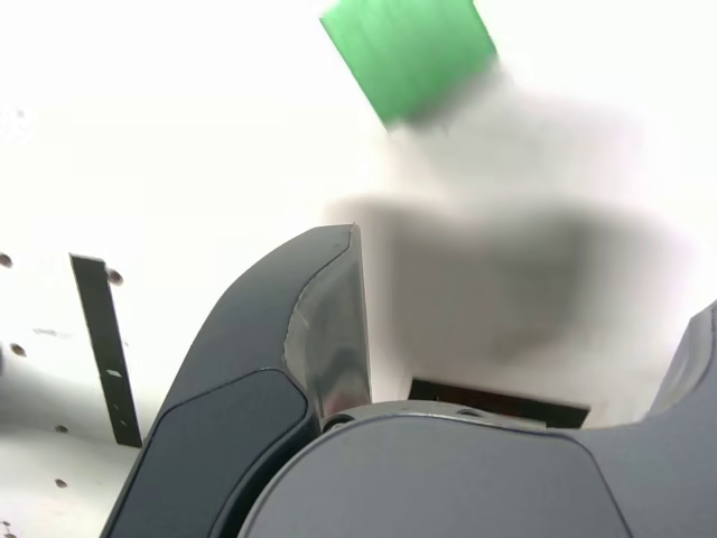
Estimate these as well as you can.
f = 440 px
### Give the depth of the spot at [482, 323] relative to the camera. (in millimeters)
About 217 mm

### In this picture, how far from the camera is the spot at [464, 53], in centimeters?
About 12.7 cm

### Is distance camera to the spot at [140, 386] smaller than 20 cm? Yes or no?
No

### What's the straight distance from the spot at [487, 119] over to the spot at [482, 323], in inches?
About 3.9 in

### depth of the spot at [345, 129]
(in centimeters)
About 18.1 cm

